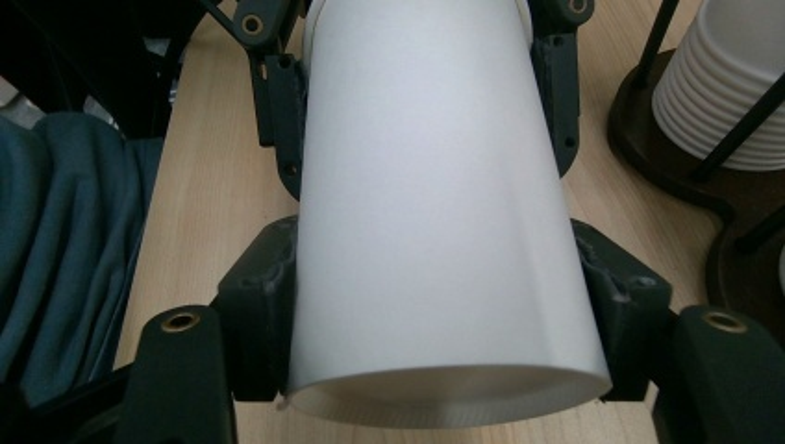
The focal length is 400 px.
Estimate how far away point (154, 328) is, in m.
0.062
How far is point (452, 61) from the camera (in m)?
0.072
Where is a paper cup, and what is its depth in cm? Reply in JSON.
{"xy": [445, 339], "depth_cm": 5.5}
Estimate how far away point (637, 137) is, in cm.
20.6
